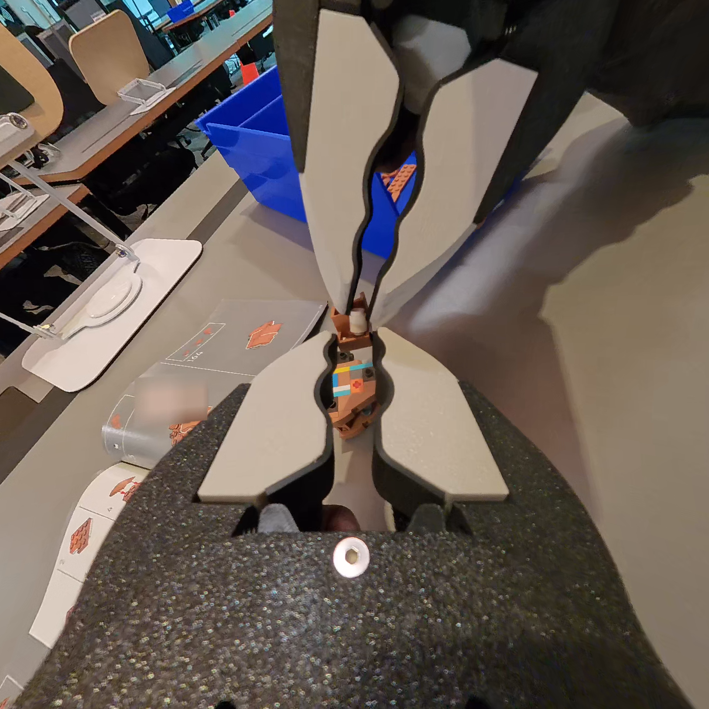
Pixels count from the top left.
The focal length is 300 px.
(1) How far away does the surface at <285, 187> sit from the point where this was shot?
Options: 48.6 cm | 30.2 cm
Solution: 30.2 cm
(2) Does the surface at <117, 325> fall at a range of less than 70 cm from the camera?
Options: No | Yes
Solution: Yes
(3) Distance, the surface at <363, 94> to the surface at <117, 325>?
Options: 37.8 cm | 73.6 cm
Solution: 37.8 cm
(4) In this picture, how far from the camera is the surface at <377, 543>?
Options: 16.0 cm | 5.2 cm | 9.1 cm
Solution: 5.2 cm
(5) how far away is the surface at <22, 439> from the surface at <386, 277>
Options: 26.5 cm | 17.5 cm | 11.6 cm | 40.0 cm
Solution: 40.0 cm
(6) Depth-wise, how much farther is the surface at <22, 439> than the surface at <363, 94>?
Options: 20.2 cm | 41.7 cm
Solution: 20.2 cm
